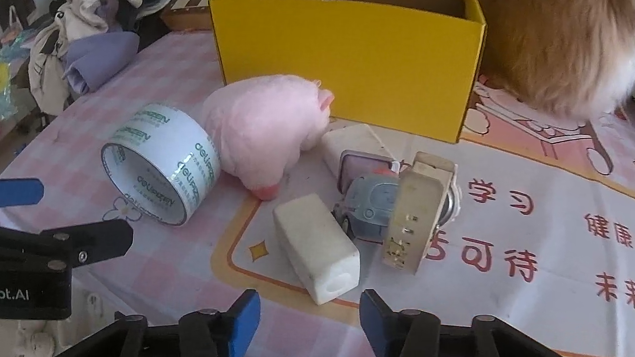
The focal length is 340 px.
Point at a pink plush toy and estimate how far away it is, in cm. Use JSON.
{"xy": [265, 128], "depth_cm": 21.5}
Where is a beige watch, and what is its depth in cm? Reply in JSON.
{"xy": [419, 209], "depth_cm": 14.4}
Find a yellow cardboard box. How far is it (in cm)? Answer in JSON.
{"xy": [347, 50], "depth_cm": 25.1}
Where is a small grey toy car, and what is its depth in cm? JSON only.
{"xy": [372, 200], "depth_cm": 17.6}
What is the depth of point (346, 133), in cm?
25.6
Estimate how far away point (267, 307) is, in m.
0.199
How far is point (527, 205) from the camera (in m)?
0.236
